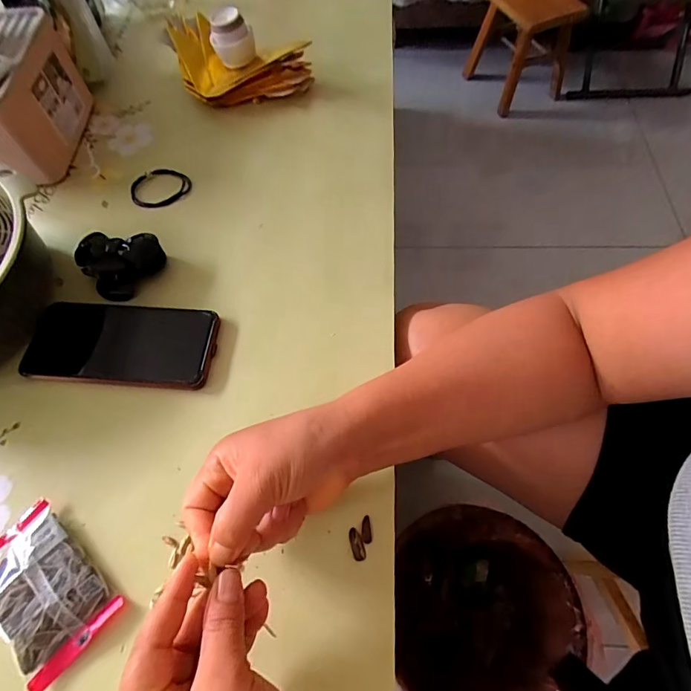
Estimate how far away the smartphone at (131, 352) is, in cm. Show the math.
Opposite edges: (31, 339), (215, 352)
Real size parallel to the image plane ≈ 16.8 cm
Size in the image = √((215 - 31)² + (352 - 339)²) = 184 px
Focal length ≈ 420 px
Distance = focal length × real size / size in the image = 420 × 16.8 / 184 = 38.3 cm
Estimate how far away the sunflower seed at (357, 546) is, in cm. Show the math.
Opposite edges: (352, 527), (361, 561)
Real size parallel to the image plane ≈ 2.5 cm
Size in the image = √((361 - 352)² + (561 - 527)²) = 35 px
Distance = focal length × real size / size in the image = 420 × 2.5 / 35 = 30.0 cm
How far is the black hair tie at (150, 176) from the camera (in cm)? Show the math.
Opposite edges: (130, 194), (191, 182)
Real size parallel to the image plane ≈ 7.0 cm
Size in the image = √((191 - 130)² + (194 - 182)²) = 62 px
Distance = focal length × real size / size in the image = 420 × 7.0 / 62 = 47.4 cm
